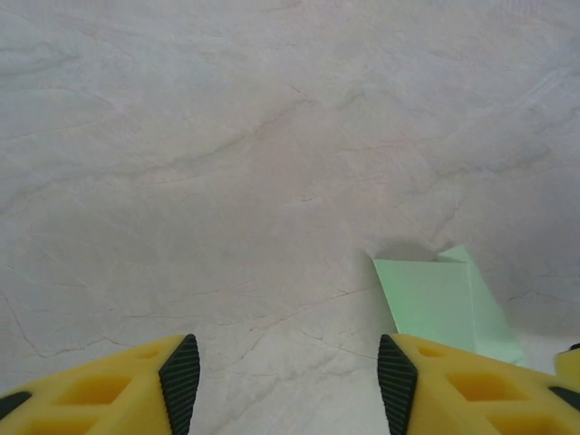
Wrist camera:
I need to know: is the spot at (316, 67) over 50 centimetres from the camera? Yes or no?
no
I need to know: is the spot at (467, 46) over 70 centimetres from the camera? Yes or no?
no
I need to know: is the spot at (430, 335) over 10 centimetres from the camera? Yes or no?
yes
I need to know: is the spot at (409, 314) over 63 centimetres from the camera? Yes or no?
no
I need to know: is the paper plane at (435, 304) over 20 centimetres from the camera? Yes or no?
yes
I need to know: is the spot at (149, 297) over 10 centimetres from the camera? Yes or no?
yes
